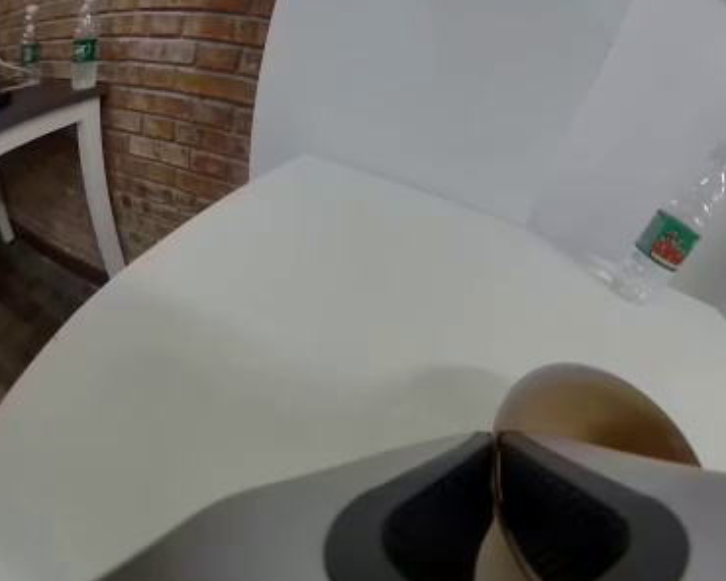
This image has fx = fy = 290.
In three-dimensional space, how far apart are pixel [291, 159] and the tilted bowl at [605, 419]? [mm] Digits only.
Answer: 403
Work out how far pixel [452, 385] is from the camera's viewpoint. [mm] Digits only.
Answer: 157
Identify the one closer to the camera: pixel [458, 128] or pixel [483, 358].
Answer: pixel [483, 358]
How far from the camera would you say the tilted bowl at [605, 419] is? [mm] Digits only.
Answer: 110
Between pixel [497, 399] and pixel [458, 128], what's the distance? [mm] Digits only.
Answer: 306
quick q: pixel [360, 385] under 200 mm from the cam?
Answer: Yes.
